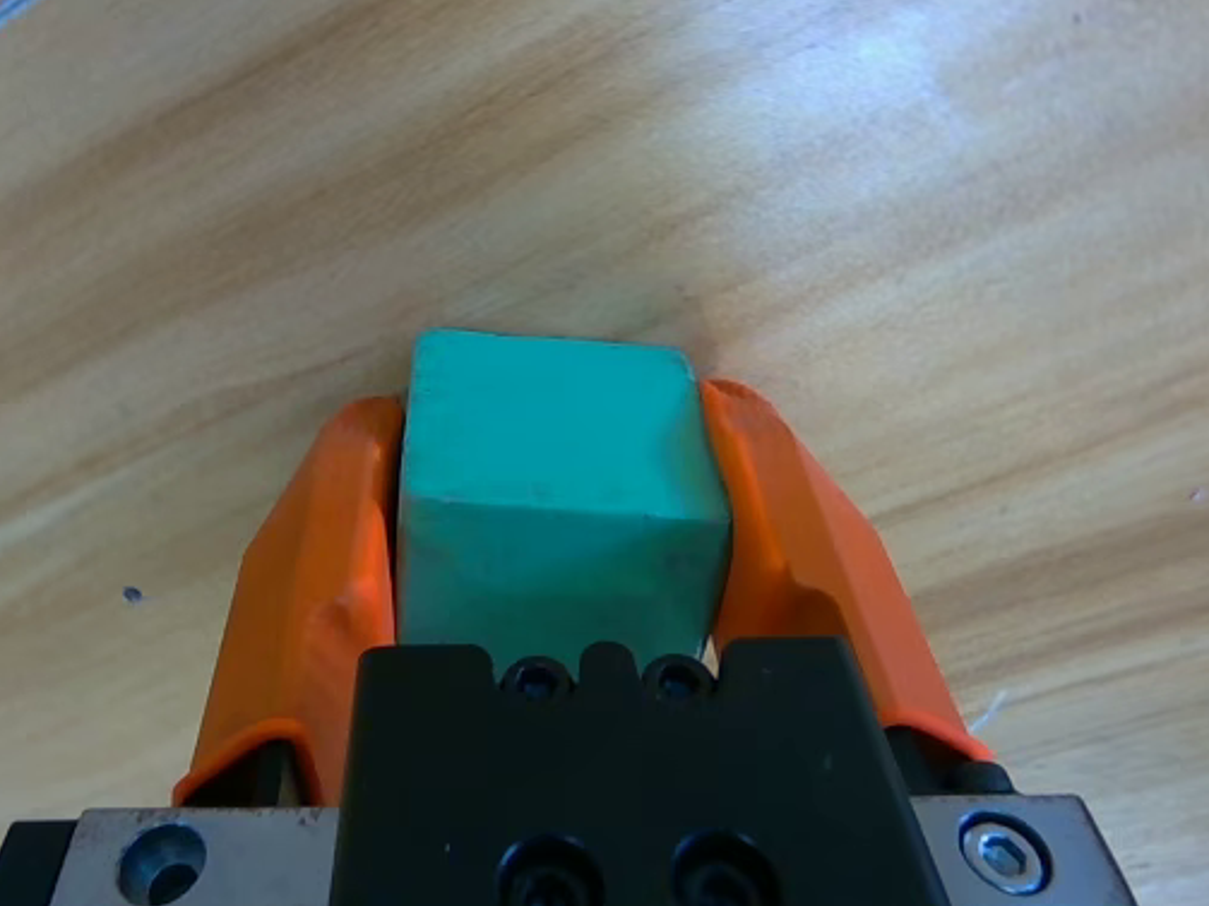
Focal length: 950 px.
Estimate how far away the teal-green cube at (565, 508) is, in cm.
11.2
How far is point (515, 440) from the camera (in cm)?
11.9
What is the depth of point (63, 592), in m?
0.177
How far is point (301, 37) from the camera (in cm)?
12.3
